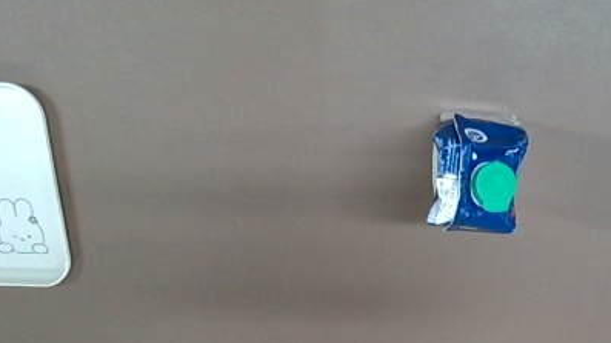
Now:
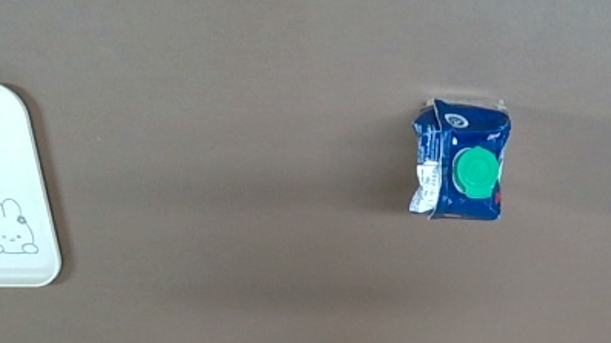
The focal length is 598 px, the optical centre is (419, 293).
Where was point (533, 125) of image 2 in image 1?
[545, 141]
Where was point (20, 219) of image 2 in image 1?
[32, 219]
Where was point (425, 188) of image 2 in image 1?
[444, 200]
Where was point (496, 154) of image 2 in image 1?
[513, 169]
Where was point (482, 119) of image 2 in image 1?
[500, 134]
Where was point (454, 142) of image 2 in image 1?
[474, 156]
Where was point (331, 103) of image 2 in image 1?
[346, 114]
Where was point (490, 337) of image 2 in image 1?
out of view
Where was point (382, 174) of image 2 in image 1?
[394, 185]
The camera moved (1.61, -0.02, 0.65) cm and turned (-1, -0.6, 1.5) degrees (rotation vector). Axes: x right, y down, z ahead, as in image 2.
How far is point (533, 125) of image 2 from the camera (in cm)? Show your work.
In image 1: (545, 141)
Lens distortion: small
Without the rotation = (545, 141) rotated by (1, 0.6, -1.5) degrees = (548, 126)
Parallax in x = 548 - 533 = 15 px
Pixels from centre = 548 - 419 = 129 px
Depth = (focal length * move right - pixels from centre * move ahead) / parallax = (598 * 1.61 - 129 * 0.65) / 15 = (962.78 - 83.85) / 15 = 878.93 / 15 = 58.6 cm
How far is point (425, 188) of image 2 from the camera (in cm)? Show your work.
In image 1: (444, 200)
Lens distortion: small
Without the rotation = (444, 200) rotated by (1, 0.6, -1.5) degrees = (448, 189)
Parallax in x = 448 - 425 = 23 px
Pixels from centre = 448 - 419 = 29 px
Depth = (focal length * move right - pixels from centre * move ahead) / parallax = (598 * 1.61 - 29 * 0.65) / 23 = (962.78 - 18.85) / 23 = 943.93 / 23 = 41.0 cm
